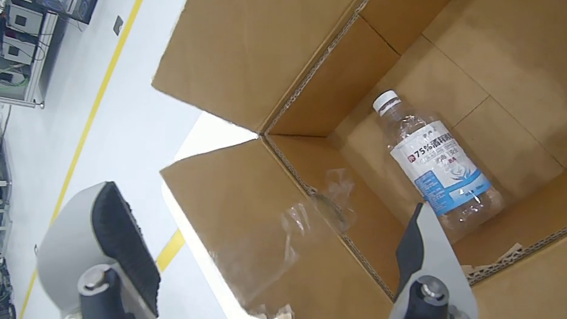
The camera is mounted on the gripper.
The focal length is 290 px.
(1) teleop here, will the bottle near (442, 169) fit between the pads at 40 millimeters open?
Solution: no
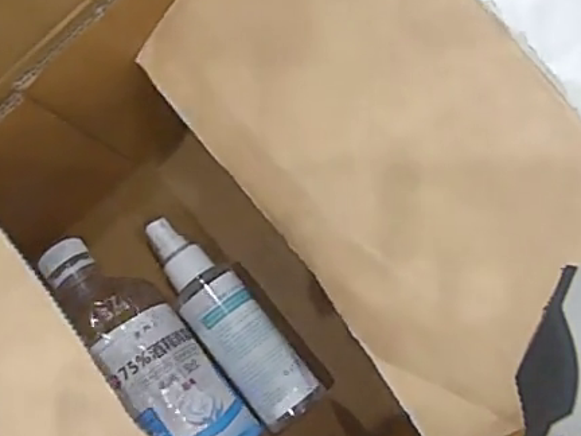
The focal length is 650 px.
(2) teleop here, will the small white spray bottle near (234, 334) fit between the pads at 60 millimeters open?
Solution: yes
